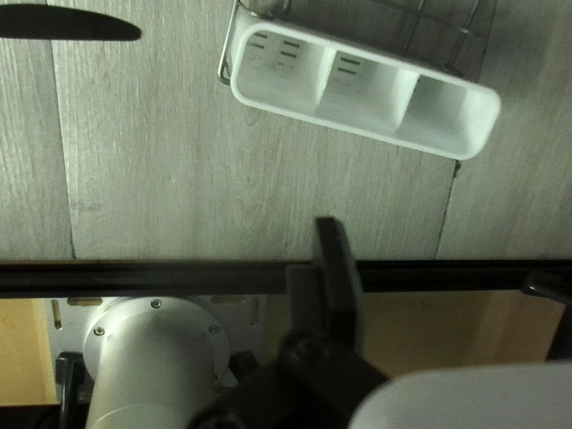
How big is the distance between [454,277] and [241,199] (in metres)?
0.202

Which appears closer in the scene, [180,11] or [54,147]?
[180,11]

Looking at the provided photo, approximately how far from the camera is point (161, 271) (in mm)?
477

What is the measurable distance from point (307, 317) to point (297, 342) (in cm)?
1.2

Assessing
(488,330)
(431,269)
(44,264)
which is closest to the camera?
(44,264)

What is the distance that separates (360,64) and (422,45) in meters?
0.045

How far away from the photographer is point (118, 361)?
42.1cm

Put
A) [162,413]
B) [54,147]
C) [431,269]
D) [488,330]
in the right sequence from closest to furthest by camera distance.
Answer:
[162,413], [54,147], [431,269], [488,330]

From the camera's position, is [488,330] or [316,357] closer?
[316,357]

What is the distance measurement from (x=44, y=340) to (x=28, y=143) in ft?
0.592

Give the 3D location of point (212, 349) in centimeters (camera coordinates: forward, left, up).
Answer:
(46.7, 6.0, -11.1)

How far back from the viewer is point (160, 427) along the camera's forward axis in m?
0.362

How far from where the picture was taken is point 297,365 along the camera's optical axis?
0.104 metres

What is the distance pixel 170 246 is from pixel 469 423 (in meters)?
0.408

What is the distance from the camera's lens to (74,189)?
43.3 cm

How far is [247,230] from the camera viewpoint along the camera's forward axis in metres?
0.469

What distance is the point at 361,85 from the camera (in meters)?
0.411

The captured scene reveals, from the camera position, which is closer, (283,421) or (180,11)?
(283,421)

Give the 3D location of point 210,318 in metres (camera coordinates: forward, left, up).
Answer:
(0.491, 0.065, -0.090)

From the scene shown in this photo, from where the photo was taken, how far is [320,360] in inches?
4.13

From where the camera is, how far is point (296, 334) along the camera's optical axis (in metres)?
0.112

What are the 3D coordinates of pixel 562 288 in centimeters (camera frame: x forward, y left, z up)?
(50.3, -24.2, -6.5)

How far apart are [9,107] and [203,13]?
0.151 m
